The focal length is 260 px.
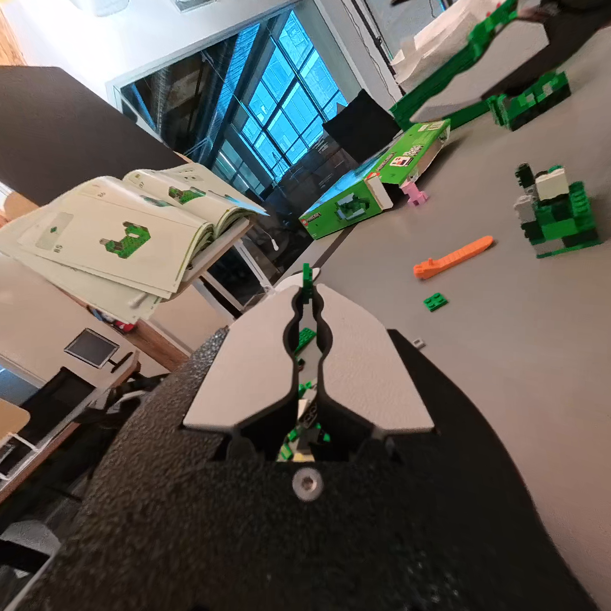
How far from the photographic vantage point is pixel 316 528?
0.04 meters

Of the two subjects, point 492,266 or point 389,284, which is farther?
point 389,284

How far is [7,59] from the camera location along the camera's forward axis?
2485 millimetres

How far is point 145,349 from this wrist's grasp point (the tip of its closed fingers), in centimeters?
248.6

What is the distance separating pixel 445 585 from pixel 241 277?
4.24m

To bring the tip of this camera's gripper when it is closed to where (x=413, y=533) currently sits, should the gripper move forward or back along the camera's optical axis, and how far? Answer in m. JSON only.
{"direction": "back", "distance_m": 0.101}

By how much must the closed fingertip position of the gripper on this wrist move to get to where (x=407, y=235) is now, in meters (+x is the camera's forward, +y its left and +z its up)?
(0.227, -0.147, 0.092)

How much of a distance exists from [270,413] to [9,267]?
13.505 feet

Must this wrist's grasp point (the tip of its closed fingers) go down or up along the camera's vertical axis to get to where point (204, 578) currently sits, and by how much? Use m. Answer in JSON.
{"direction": "down", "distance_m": 0.050}

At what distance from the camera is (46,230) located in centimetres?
31.5

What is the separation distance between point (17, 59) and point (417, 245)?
4.42 m

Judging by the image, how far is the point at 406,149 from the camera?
504 mm

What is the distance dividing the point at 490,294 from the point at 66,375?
2889 millimetres

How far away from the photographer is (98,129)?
45.6 centimetres

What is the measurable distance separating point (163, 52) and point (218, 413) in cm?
350.5

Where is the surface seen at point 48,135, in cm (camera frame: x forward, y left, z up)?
(39.4, 39.5, 26.1)

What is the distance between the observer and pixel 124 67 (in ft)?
7.19

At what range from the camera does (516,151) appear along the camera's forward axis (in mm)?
338

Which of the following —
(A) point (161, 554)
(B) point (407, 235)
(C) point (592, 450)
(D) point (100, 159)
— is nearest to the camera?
(A) point (161, 554)

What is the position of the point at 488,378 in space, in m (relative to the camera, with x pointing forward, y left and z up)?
(0.155, -0.111, -0.044)

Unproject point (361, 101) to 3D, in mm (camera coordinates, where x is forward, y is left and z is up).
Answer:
(1474, -321, 1172)

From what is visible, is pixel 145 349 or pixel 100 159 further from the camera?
pixel 145 349

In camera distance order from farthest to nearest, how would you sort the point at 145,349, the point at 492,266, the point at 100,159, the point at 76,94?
1. the point at 145,349
2. the point at 76,94
3. the point at 100,159
4. the point at 492,266

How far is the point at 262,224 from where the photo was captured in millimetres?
3639

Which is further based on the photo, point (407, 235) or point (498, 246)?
point (407, 235)

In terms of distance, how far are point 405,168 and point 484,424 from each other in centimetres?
50.6

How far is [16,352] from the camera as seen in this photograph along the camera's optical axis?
8.991 ft
